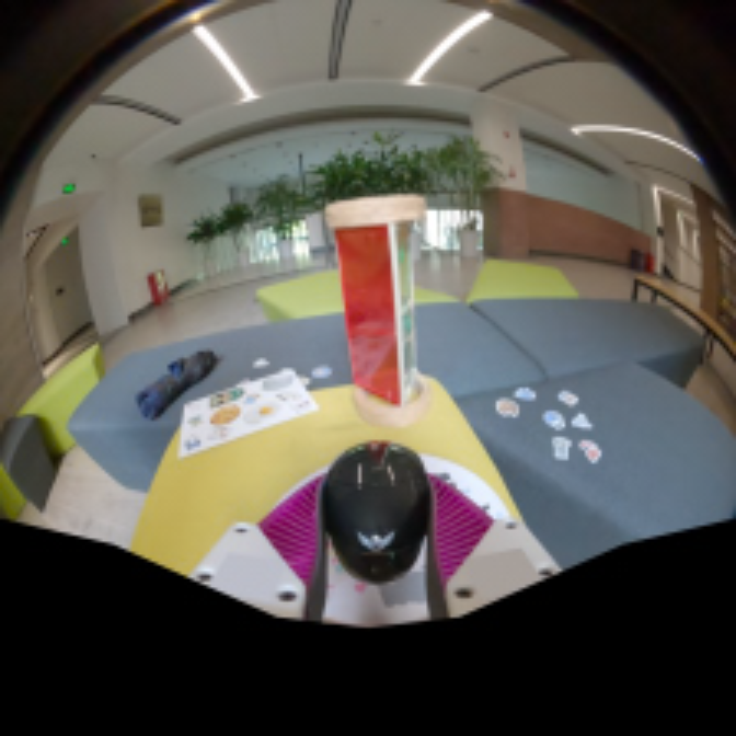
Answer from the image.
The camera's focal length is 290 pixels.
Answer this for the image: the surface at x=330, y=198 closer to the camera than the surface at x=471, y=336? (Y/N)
N

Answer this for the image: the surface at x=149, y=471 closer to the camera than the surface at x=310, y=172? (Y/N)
Y

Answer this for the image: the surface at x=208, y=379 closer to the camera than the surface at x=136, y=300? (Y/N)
Y

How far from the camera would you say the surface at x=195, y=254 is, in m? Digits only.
5.3

